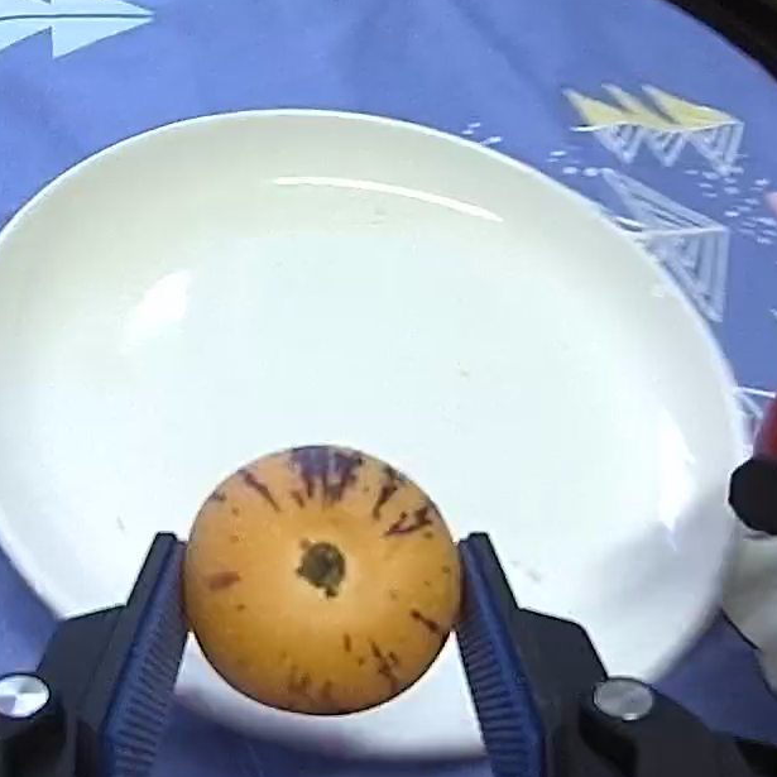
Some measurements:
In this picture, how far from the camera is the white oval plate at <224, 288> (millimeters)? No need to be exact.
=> 281 millimetres
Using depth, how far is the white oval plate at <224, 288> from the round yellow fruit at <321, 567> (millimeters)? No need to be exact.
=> 185 millimetres
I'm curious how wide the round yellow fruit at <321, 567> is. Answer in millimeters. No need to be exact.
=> 41 millimetres
